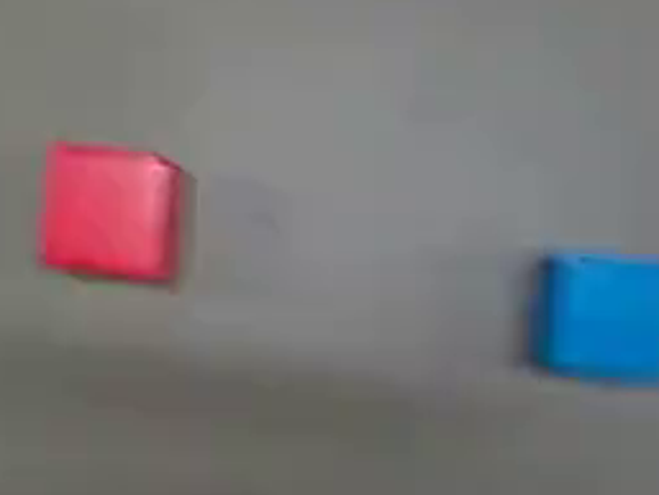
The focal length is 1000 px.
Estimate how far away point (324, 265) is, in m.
0.451
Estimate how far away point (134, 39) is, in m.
0.440
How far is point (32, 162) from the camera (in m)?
0.447
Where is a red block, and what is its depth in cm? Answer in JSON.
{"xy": [114, 198], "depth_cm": 40.1}
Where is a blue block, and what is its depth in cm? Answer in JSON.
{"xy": [603, 311], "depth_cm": 40.2}
